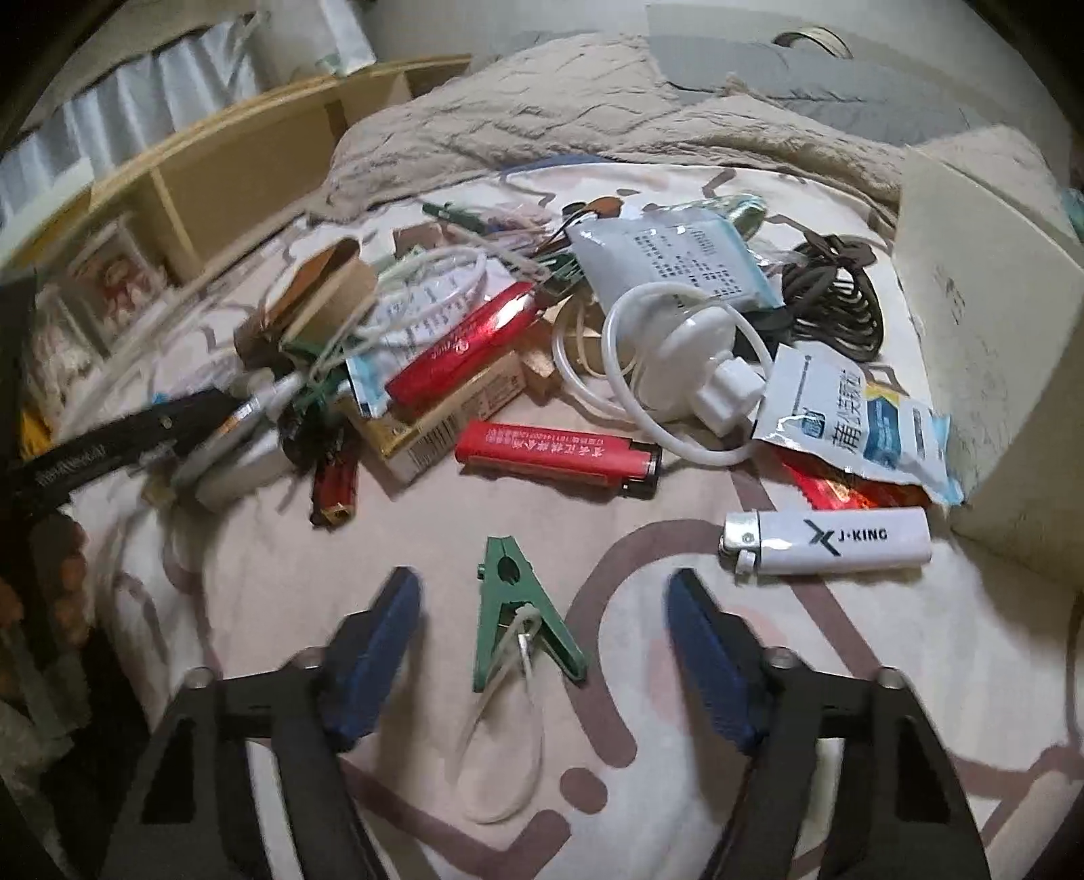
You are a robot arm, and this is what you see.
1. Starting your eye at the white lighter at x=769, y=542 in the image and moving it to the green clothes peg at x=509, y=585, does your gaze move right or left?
left
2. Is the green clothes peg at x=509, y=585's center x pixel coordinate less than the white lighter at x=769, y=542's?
yes
